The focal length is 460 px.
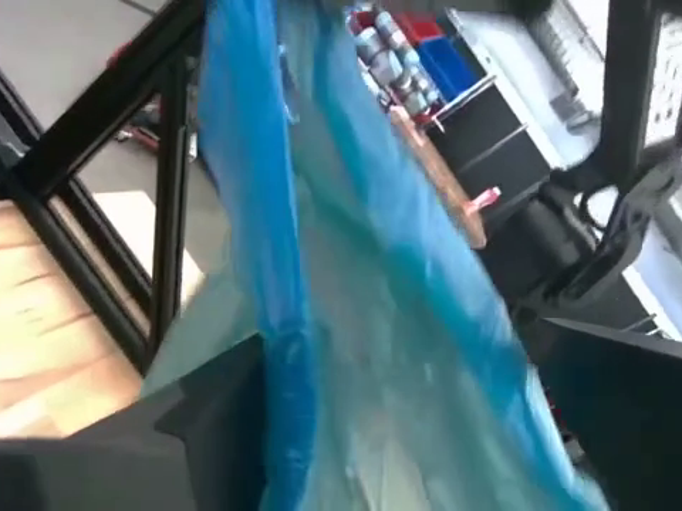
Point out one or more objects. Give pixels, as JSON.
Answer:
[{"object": "film", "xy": [338, 284]}]

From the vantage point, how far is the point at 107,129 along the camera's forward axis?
43.6 cm

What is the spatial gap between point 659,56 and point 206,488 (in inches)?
11.48

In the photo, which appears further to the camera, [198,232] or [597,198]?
[198,232]

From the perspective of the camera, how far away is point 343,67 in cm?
9.4

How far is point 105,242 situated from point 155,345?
14.0 centimetres

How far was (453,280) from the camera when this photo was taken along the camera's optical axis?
0.093m

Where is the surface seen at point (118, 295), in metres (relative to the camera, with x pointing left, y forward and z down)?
(0.229, 0.489, 0.042)

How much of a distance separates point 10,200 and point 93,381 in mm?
202

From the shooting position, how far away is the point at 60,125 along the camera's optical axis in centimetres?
44.1

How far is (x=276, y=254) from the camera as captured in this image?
8.9cm

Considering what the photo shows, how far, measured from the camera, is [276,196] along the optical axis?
0.089 metres

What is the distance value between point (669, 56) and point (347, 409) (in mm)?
267

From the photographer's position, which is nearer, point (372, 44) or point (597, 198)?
point (597, 198)

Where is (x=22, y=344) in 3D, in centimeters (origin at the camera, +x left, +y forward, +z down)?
(26.6, 39.7, 7.4)

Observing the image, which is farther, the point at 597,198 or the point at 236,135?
the point at 597,198

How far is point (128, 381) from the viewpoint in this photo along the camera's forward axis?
0.455 m

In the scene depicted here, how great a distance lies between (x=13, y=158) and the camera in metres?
0.477
